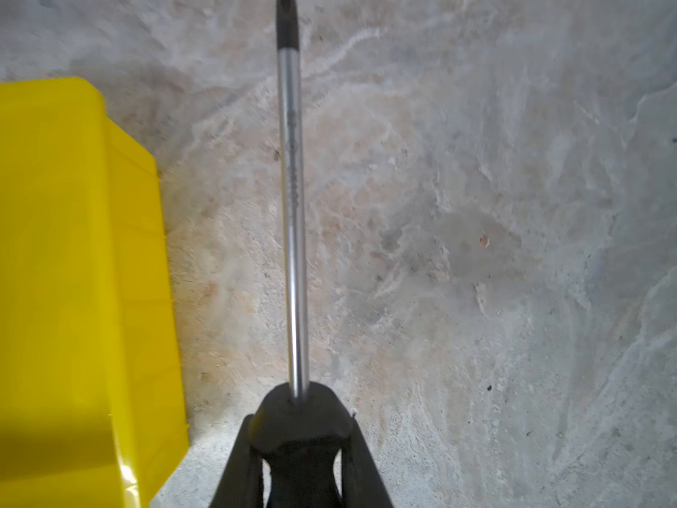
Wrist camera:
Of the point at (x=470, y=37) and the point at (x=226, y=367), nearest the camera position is the point at (x=226, y=367).
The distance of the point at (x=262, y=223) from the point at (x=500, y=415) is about 22.7cm.
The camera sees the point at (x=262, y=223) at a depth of 22.2cm.
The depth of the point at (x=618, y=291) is 23.1cm.
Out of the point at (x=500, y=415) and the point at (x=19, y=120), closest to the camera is the point at (x=19, y=120).
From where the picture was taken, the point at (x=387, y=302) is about 22.2cm away.
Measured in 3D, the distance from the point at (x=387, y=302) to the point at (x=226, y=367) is 13.2cm.
